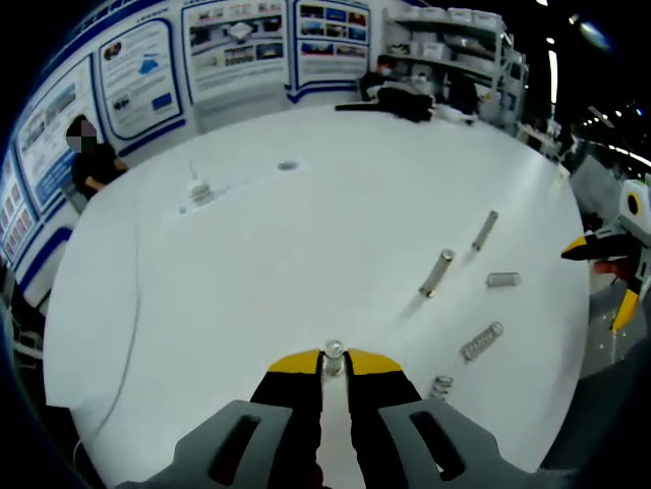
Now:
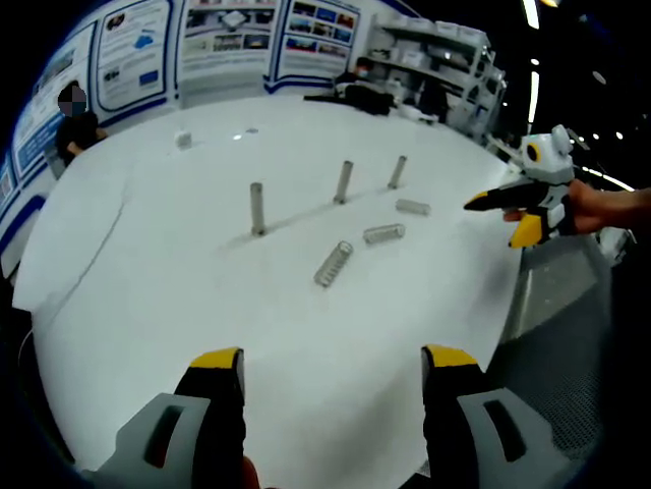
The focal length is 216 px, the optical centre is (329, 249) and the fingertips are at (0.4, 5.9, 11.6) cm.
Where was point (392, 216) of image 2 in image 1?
[485, 300]
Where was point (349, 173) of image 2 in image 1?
[444, 268]
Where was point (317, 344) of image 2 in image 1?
out of view
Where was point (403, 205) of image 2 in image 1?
[494, 280]
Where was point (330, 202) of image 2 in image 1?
[416, 294]
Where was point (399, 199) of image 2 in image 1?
[489, 273]
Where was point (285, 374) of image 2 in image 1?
out of view
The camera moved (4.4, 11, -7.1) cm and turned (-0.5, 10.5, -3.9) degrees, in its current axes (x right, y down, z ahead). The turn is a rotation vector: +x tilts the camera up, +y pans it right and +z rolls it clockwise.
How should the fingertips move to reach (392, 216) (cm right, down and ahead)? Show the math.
In image 1: (485, 300)
Lens distortion: too large to triangulate
Estimated depth ≈ 28.6 cm
Right of the camera ≈ 8.6 cm
Down from the camera ≈ -4.5 cm
Offset = (right, down, depth) - fingertips = (8.6, -4.5, 28.6) - (0.4, 5.9, 11.6) = (8.2, -10.4, 17.0) cm
Would closing now pinch that exact spot? no
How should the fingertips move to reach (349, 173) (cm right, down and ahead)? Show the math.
In image 1: (444, 268)
Lens distortion: small
With the camera's turn undone = (444, 268) rotated by (0.5, -10.5, 3.9) degrees = (396, 271)
Parallax in y = 271 - 173 = 98 px
Pixels from centre = 271 - 249 = 22 px
Depth = (focal length * move down - pixels from centre * move ahead) / parallax = (216 * 11 - 22 * (-7.1)) / 98 = (2376 - (-156.2)) / 98 = 2532.2 / 98 = 25.8 cm
Right of the camera ≈ 2.5 cm
Down from the camera ≈ -9.5 cm
Offset = (right, down, depth) - fingertips = (2.5, -9.5, 25.8) - (0.4, 5.9, 11.6) = (2.1, -15.4, 14.2) cm
Would closing now pinch that exact spot? no
